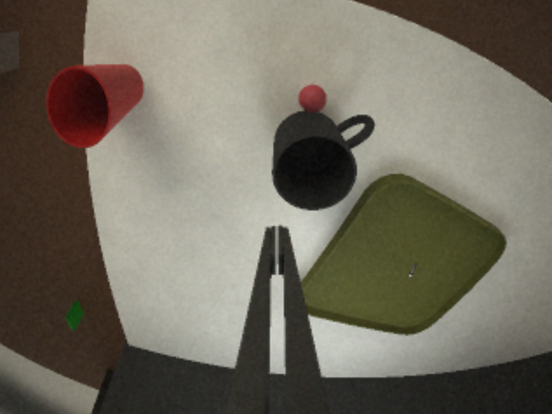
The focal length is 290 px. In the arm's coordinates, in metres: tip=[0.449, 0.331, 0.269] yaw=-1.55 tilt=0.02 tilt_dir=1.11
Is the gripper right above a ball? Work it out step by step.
Ball: at (312, 98)
Spot straight below the gripper: (279, 111)
Error right in the image ≈ 0.034 m
Error up in the image ≈ 0.023 m
Image right, in the arm's axes = (cos(yaw), sin(yaw)) = (cos(-1.55), sin(-1.55)) = (0.021, -1.000)
Image up, in the arm's axes = (-sin(yaw), cos(yaw)) = (1.000, 0.021)
Move = error right × image right + error up × image up = 0.034 × (0.021, -1.000) + 0.023 × (1.000, 0.021) = (0.024, -0.034) m
Target = tip + move = (0.449, 0.331) + (0.024, -0.034) = (0.473, 0.297) m
Distance to move = √(0.024² + (-0.034)²) = 0.042 m
Lined up (within 0.02 m)? 0.042 ≥ 0.02, so no
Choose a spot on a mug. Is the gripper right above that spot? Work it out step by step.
Mug: at (316, 159)
Spot straight below the gripper: (279, 111)
Error right in the image ≈ 0.044 m
Error up in the image ≈ -0.058 m
Image right, in the arm's axes = (cos(yaw), sin(yaw)) = (cos(-1.55), sin(-1.55)) = (0.021, -1.000)
Image up, in the arm's axes = (-sin(yaw), cos(yaw)) = (1.000, 0.021)
Move = error right × image right + error up × image up = 0.044 × (0.021, -1.000) + (-0.058) × (1.000, 0.021) = (-0.057, -0.045) m
Target = tip + move = (0.449, 0.331) + (-0.057, -0.045) = (0.392, 0.286) m
Distance to move = √((-0.057)² + (-0.045)²) = 0.073 m
Lined up (within 0.02 m)? 0.073 ≥ 0.02, so no
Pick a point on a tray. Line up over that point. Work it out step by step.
Tray: at (392, 251)
Spot straight below the gripper: (279, 111)
Error right in the image ≈ 0.177 m
Error up in the image ≈ -0.211 m
Image right, in the arm's axes = (cos(yaw), sin(yaw)) = (cos(-1.55), sin(-1.55)) = (0.021, -1.000)
Image up, in the arm's axes = (-sin(yaw), cos(yaw)) = (1.000, 0.021)
Move = error right × image right + error up × image up = 0.177 × (0.021, -1.000) + (-0.211) × (1.000, 0.021) = (-0.207, -0.181) m
Target = tip + move = (0.449, 0.331) + (-0.207, -0.181) = (0.242, 0.150) m
Distance to move = √((-0.207)² + (-0.181)²) = 0.275 m
Lined up before the move (within 0.02 m)? 0.275 ≥ 0.02, so no
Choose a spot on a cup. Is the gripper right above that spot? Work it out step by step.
Cup: at (87, 101)
Spot straight below the gripper: (279, 111)
Error right in the image ≈ -0.220 m
Error up in the image ≈ 0.040 m
Image right, in the arm's axes = (cos(yaw), sin(yaw)) = (cos(-1.55), sin(-1.55)) = (0.021, -1.000)
Image up, in the arm's axes = (-sin(yaw), cos(yaw)) = (1.000, 0.021)
Move = error right × image right + error up × image up = -0.220 × (0.021, -1.000) + 0.040 × (1.000, 0.021) = (0.035, 0.221) m
Target = tip + move = (0.449, 0.331) + (0.035, 0.221) = (0.484, 0.552) m
Distance to move = √(0.035² + 0.221²) = 0.224 m
Lined up (within 0.02 m)? 0.224 ≥ 0.02, so no
